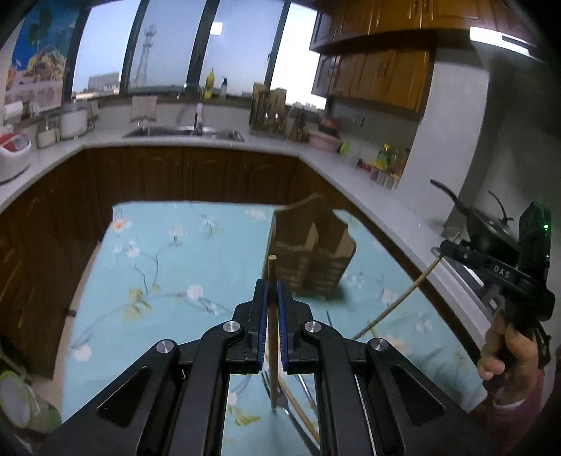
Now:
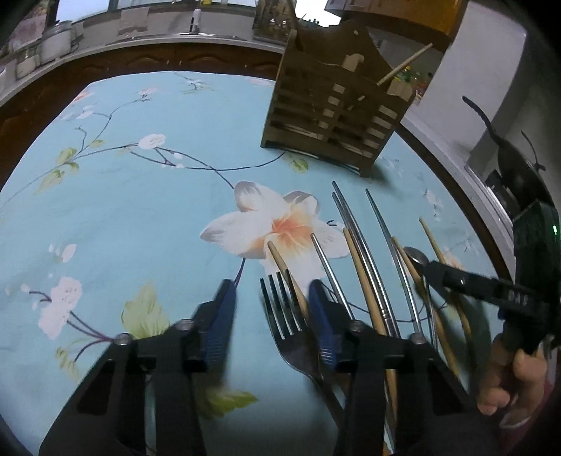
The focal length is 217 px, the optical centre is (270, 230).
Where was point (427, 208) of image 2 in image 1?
[379, 308]
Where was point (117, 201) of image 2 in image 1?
[186, 335]
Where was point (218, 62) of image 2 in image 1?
[221, 164]
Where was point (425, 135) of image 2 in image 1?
[393, 232]
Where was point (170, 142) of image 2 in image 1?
[206, 293]
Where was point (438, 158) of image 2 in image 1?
[404, 251]
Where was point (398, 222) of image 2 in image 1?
[347, 329]
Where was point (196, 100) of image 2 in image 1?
[214, 247]
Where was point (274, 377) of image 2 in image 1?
[268, 410]
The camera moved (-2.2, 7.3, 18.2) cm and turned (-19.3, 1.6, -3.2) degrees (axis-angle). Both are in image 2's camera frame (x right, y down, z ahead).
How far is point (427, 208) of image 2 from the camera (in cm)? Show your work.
Match in image 1: (379, 308)
Lens distortion: too large to triangulate
Depth ≈ 26.9 cm
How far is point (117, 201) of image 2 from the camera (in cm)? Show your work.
Match in image 1: (186, 335)
Lens distortion: too large to triangulate
Depth ≈ 13.9 cm
